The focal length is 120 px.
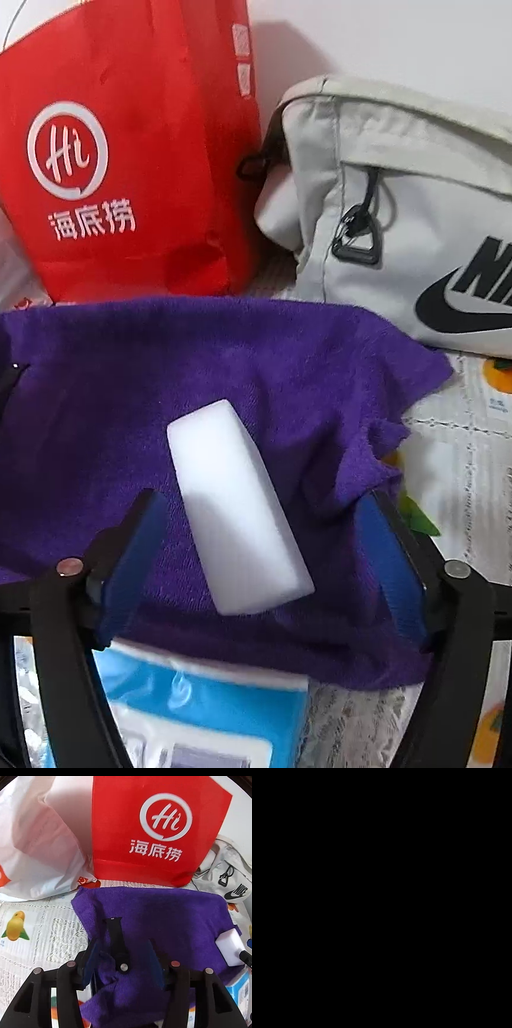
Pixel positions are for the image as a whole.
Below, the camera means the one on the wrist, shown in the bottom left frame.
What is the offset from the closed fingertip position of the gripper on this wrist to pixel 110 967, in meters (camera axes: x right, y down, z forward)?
(-0.017, 0.043, 0.013)

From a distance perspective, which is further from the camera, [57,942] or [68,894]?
[68,894]

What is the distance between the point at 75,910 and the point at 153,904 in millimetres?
136

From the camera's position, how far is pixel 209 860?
23.4 centimetres

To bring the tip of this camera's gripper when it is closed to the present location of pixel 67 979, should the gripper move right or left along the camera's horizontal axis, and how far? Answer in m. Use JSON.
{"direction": "left", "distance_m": 0.032}

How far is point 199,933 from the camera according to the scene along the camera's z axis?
21.2cm

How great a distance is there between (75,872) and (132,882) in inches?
4.77

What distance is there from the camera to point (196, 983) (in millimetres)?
59

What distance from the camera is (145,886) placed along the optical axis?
25.9 centimetres

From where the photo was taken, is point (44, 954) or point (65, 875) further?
point (65, 875)

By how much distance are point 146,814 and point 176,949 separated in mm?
225

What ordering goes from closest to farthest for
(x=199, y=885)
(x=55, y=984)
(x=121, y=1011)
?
(x=55, y=984)
(x=121, y=1011)
(x=199, y=885)

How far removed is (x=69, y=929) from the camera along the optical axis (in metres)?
0.178

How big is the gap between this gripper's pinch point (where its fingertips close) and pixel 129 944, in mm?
56

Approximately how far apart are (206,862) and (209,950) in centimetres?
20.9

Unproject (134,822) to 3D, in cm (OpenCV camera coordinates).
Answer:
(1.4, -12.2, 15.1)

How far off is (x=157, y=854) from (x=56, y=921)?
216mm

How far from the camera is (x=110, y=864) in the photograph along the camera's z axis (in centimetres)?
22.1

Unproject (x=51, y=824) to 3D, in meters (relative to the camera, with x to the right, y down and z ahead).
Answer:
(-0.102, -0.110, 0.115)

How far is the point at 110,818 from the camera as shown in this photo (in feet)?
0.481

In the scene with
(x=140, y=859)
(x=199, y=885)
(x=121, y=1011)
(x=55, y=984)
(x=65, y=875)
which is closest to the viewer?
(x=55, y=984)

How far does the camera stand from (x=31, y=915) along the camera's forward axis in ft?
0.571

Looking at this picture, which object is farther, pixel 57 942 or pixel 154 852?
pixel 154 852

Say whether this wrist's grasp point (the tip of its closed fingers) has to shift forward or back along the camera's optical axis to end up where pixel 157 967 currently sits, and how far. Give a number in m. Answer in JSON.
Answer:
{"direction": "back", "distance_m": 0.052}

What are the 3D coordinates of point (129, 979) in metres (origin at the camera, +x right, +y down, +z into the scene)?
(0.006, 0.111, 0.146)

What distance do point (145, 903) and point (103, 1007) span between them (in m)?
0.178

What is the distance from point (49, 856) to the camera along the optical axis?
0.136m
